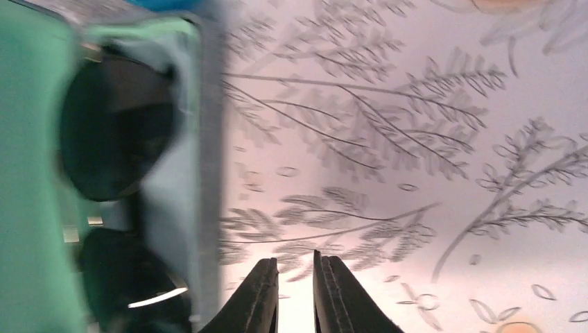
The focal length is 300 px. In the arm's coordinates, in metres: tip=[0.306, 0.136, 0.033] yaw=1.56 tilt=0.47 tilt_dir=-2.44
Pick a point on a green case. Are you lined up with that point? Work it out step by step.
Green case: at (46, 213)
Going straight down, the gripper lands at: (324, 246)
Error right in the image ~ -0.122 m
Error up in the image ~ 0.012 m
Image right, in the arm's axes = (cos(yaw), sin(yaw)) = (cos(1.56), sin(1.56)) = (0.011, 1.000)
Image up, in the arm's axes = (-sin(yaw), cos(yaw)) = (-1.000, 0.011)
Move = error right * image right + error up * image up = -0.122 * (0.011, 1.000) + 0.012 * (-1.000, 0.011) = (-0.013, -0.122) m
Goal = tip + move = (0.306, 0.136) + (-0.013, -0.122) = (0.293, 0.014) m
Distance to move = sqrt((-0.013)**2 + (-0.122)**2) = 0.123 m
Lined up (within 0.02 m)? 0.123 >= 0.02, so no
